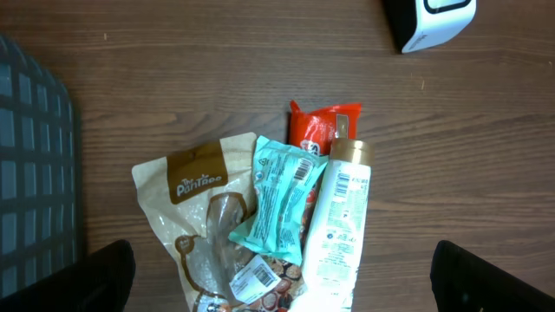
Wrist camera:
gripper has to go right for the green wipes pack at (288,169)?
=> Yes.
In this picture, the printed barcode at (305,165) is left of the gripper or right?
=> Right.
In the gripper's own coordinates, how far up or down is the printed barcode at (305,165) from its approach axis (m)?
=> 0.075 m down.
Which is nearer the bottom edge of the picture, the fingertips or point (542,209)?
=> The fingertips.
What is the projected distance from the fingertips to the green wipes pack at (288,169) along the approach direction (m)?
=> About 0.203 m.
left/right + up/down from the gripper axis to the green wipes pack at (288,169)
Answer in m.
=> 0.010 m to the right / 0.077 m down.
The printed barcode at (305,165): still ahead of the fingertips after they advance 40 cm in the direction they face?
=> No.
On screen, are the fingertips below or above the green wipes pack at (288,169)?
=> Below.
